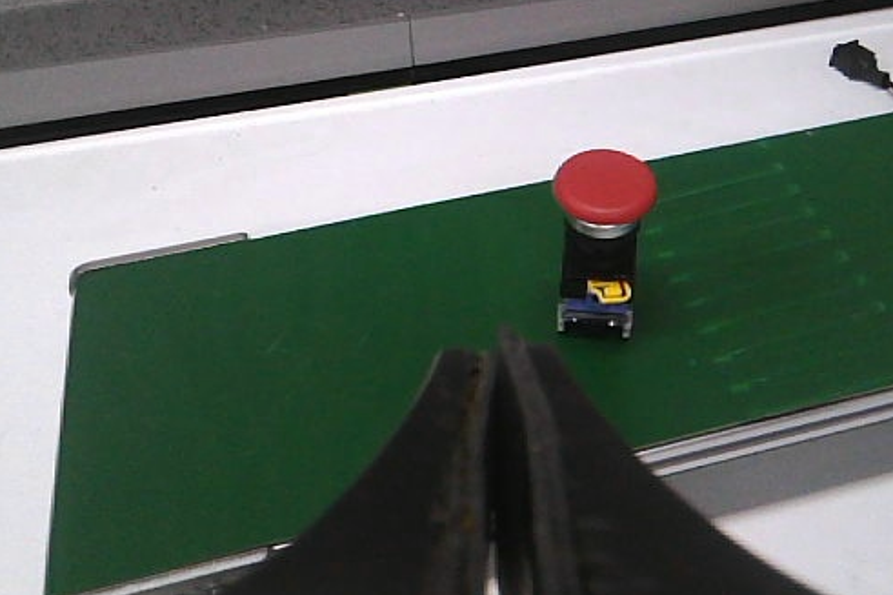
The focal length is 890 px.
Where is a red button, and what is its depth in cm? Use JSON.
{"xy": [604, 186], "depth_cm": 32.3}
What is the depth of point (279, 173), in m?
0.544
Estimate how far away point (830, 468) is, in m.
0.385
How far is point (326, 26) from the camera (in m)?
0.557
